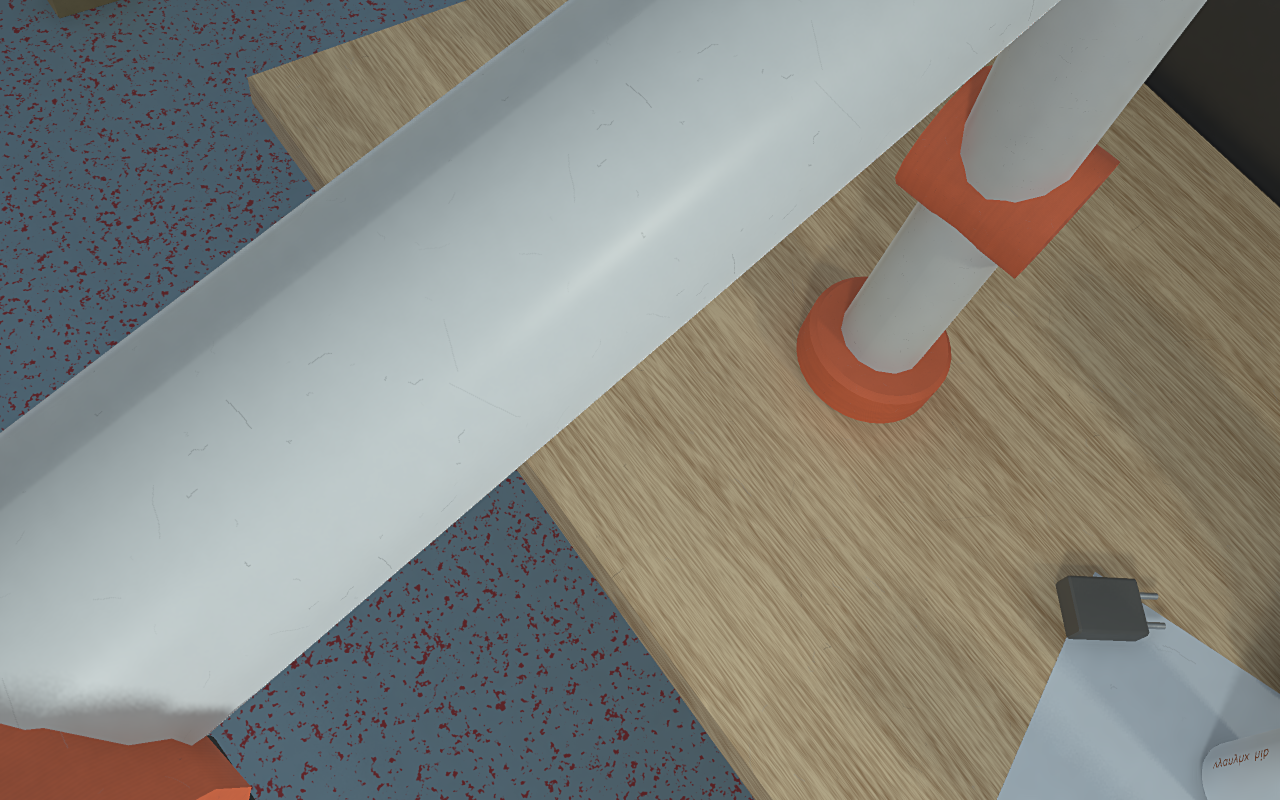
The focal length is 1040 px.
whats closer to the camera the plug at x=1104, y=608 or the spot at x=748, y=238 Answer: Going with the spot at x=748, y=238.
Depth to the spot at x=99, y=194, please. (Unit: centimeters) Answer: 139.9 centimetres from the camera.
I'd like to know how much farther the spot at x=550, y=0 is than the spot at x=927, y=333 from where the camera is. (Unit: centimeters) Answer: 19.4 centimetres behind.
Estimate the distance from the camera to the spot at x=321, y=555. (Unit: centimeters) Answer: 15.3 centimetres from the camera.
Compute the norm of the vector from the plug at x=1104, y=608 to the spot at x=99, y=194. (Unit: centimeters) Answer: About 133.2 centimetres apart.
